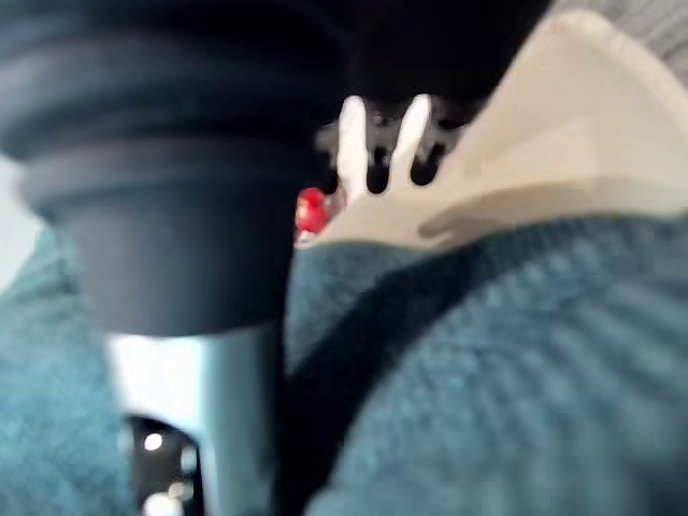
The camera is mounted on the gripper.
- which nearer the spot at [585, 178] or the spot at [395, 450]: spot at [395, 450]
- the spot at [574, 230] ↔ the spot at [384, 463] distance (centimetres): 7.1
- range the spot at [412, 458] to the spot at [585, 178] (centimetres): 14.2
